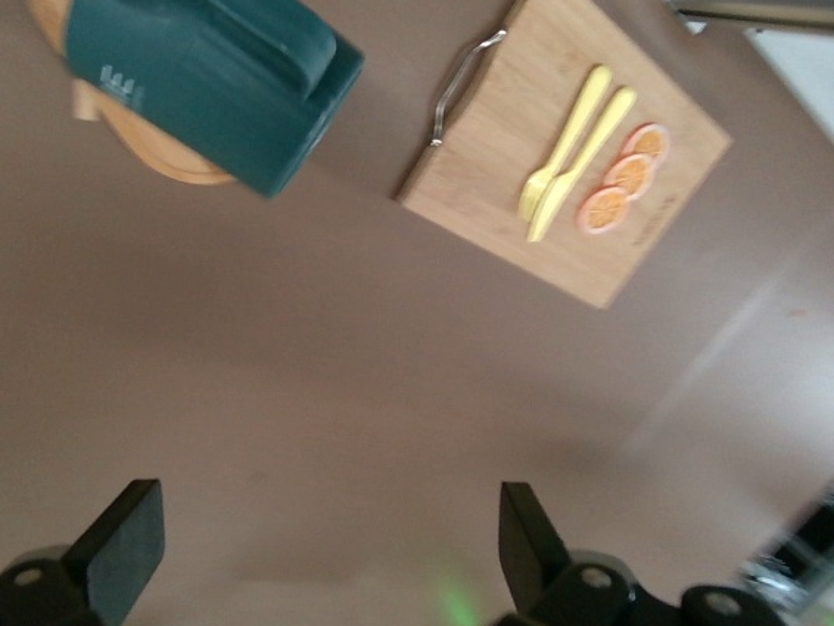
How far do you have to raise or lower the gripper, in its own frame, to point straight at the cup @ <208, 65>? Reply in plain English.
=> You'd move 14.3 centimeters up.
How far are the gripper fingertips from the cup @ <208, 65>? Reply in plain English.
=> I'd put it at 16.0 centimeters.
